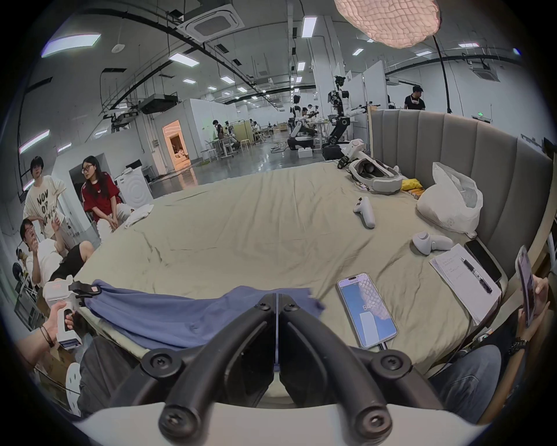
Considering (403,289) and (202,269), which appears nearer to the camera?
(403,289)

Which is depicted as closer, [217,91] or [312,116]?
[312,116]

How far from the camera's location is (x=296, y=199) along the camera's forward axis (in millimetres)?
658

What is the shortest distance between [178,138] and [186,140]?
1.794 ft

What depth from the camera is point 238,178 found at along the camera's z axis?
1.08 m

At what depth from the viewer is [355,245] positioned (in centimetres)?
39.2

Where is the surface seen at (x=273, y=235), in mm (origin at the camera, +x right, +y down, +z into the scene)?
(-15, 36, 486)

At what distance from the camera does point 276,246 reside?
1.462ft

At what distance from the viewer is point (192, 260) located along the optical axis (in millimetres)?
449

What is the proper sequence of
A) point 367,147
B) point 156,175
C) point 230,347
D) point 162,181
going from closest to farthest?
point 230,347 < point 367,147 < point 162,181 < point 156,175

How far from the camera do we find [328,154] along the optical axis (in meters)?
2.43

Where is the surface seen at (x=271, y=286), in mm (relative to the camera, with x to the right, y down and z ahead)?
(-15, 136, 339)

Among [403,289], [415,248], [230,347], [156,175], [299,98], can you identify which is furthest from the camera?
[156,175]

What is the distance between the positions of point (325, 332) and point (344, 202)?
56.6cm

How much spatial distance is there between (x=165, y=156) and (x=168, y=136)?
93.6 centimetres

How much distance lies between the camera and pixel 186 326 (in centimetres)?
25.7

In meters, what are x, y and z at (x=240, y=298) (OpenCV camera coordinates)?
(-0.079, 0.155, 0.315)

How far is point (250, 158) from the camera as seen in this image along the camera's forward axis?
440.6cm

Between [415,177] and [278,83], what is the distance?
7.59 metres

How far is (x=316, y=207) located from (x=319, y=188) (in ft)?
0.56

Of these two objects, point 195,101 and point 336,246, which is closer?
point 336,246

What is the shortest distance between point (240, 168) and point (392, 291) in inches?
150.63

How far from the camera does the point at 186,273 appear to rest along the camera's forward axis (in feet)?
1.33
